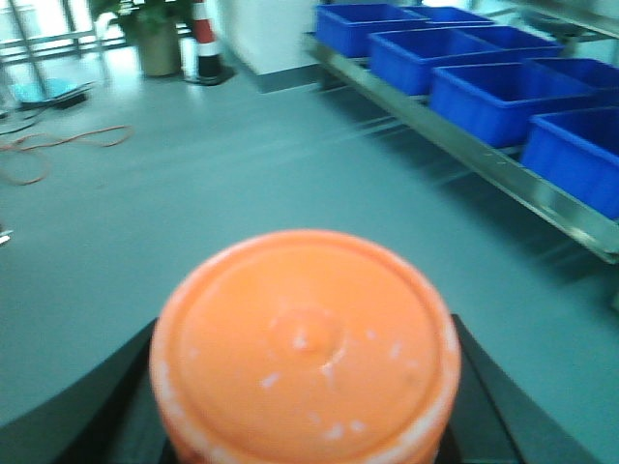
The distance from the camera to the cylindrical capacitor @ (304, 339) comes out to 0.10 m.
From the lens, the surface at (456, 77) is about 1.65 m away.
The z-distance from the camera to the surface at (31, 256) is 1.67 m.
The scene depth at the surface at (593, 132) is 1.60 m.
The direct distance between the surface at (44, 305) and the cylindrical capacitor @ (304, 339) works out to 1.63 m.
